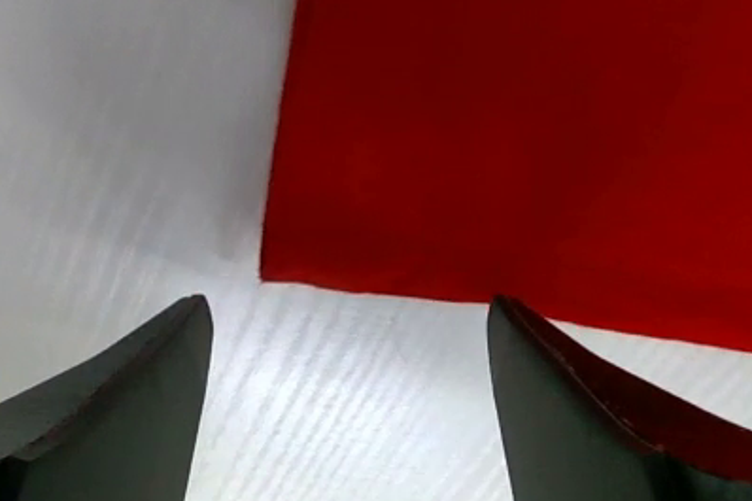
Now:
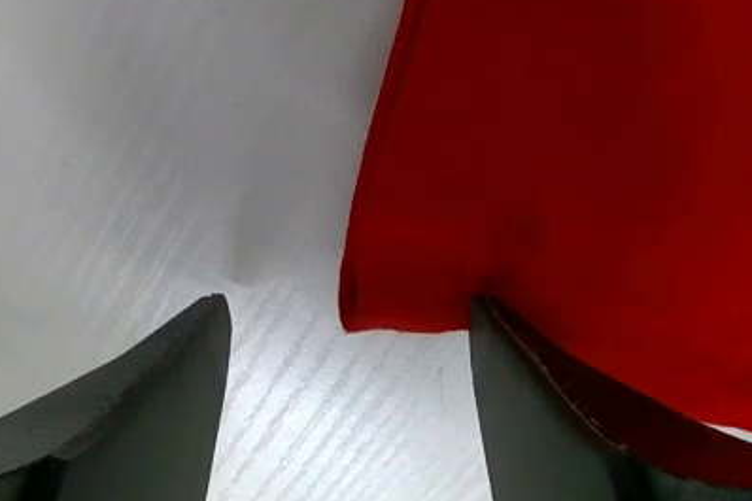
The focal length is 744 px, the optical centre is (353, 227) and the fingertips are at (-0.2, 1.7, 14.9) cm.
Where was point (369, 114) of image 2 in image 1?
[284, 66]
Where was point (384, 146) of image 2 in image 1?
[299, 100]
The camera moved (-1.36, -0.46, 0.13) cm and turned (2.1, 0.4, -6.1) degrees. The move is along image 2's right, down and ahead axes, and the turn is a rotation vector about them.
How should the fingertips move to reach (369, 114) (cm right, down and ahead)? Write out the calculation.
In image 1: (284, 66)
Lens distortion: small
With the camera's turn undone = (284, 66) rotated by (-2.1, -0.4, 6.1) degrees = (295, 88)
Shift in x = 295 − 369 = -74 px
Pixels from centre = 295 − 353 = -58 px
Depth = (focal length × move right − pixels from centre × move ahead) ÷ shift = (744 × (-1.36) − (-58) × 0.13) ÷ (-74) = (-1011.84 − (-7.54)) ÷ (-74) = -1004.3 ÷ (-74) = 13.6 cm
Right of the camera = (x − centre x) × depth ÷ focal length = (369 − 353) × 13.6 ÷ 744 = 0.3 cm
Down from the camera = (y − centre y) × depth ÷ focal length = (114 − 227) × 13.6 ÷ 744 = -2.1 cm
From the fingertips = (right, down, depth) − fingertips = (0.3, -2.1, 13.6) − (-0.2, 1.7, 14.9) = (0.5, -3.8, -1.3) cm
Between the fingers? no
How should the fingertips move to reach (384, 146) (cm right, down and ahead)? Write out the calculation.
In image 1: (299, 100)
Lens distortion: small
With the camera's turn undone = (299, 100) rotated by (-2.1, -0.4, 6.1) degrees = (306, 123)
Shift in x = 306 − 384 = -78 px
Pixels from centre = 306 − 353 = -47 px
Depth = (focal length × move right − pixels from centre × move ahead) ÷ shift = (744 × (-1.36) − (-47) × 0.13) ÷ (-78) = (-1011.84 − (-6.11)) ÷ (-78) = -1005.73 ÷ (-78) = 12.9 cm
Right of the camera = (x − centre x) × depth ÷ focal length = (384 − 353) × 12.9 ÷ 744 = 0.5 cm
Down from the camera = (y − centre y) × depth ÷ focal length = (146 − 227) × 12.9 ÷ 744 = -1.4 cm
From the fingertips = (right, down, depth) − fingertips = (0.5, -1.4, 12.9) − (-0.2, 1.7, 14.9) = (0.7, -3.1, -2.0) cm
Between the fingers? no
